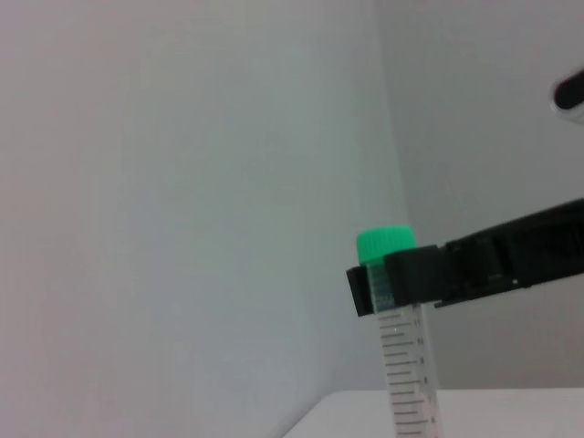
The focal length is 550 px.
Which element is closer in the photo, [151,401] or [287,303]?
[151,401]

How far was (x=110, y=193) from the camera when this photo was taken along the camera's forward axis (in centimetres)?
48.6

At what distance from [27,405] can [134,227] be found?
0.17m

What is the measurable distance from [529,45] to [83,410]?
30.69 inches

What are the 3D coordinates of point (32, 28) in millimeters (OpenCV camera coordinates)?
(-200, -153, 444)

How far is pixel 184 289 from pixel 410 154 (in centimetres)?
55.2

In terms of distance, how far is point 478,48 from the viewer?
882 mm

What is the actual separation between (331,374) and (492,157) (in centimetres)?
43.3

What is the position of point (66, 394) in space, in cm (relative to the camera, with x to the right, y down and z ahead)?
(-16.8, 13.3, 43.1)

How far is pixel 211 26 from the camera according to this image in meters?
0.62

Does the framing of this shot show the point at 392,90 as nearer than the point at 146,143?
No

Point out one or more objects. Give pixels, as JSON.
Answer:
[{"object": "tube", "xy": [406, 366]}]

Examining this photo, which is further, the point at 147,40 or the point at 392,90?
the point at 392,90

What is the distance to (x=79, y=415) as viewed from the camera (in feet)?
1.44

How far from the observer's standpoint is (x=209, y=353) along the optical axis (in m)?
0.56

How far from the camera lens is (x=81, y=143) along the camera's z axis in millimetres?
468

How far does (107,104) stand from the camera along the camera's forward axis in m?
0.49

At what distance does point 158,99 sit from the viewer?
54.5cm
